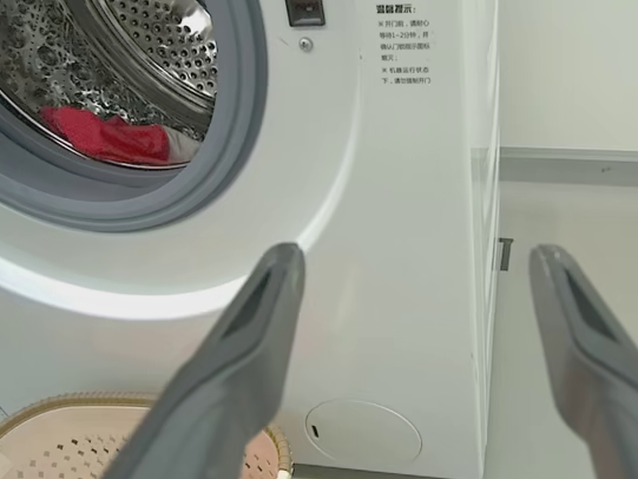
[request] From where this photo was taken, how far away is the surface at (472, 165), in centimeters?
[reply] About 33.9 cm.
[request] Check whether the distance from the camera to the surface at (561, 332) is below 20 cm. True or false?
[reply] true
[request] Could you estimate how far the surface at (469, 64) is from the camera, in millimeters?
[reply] Estimated at 300 mm.
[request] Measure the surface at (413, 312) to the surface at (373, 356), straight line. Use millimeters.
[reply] Best guess: 60 mm.
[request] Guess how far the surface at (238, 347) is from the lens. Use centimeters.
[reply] Approximately 8.2 cm.
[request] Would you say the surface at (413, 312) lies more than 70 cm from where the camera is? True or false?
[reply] false
